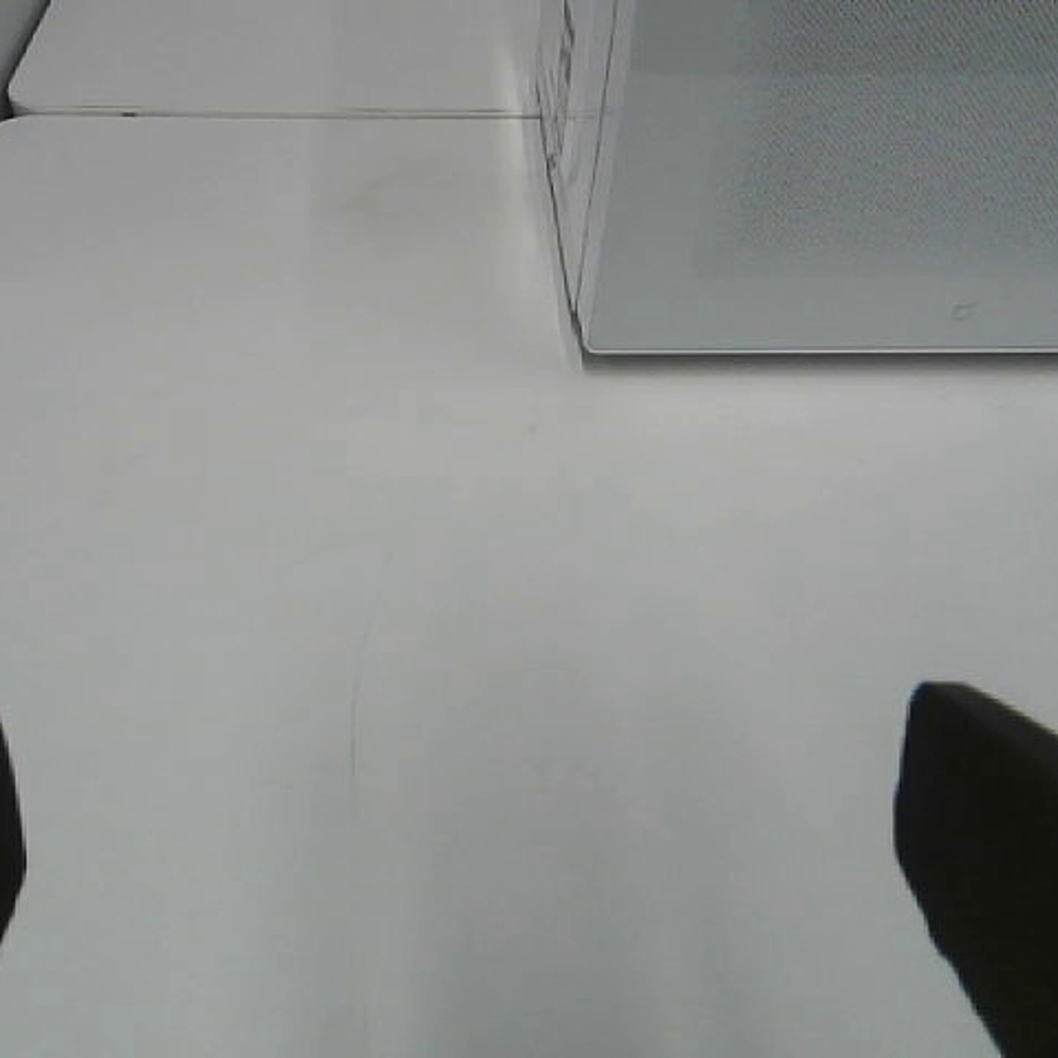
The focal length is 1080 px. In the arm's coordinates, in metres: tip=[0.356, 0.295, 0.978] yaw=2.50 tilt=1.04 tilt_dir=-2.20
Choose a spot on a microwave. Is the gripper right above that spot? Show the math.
Microwave: pixel (849, 177)
Where the gripper would land: below the picture
Error right in the picture ≈ 0.170 m
Error up in the picture ≈ 0.339 m
Picture right, in the arm's axes = (cos(yaw), sin(yaw)) = (cos(2.50), sin(2.50)) = (-0.801, 0.598)
Picture up, in the arm's axes = (-sin(yaw), cos(yaw)) = (-0.598, -0.801)
Move = error right × picture right + error up × picture up = 0.170 × (-0.801, 0.598) + 0.339 × (-0.598, -0.801) = (-0.339, -0.170) m
Target = tip + move = (0.356, 0.295) + (-0.339, -0.170) = (0.017, 0.125) m
Distance to move = √((-0.339)² + (-0.170)²) = 0.379 m
Lined up (within 0.02 m)? 0.379 ≥ 0.02, so no
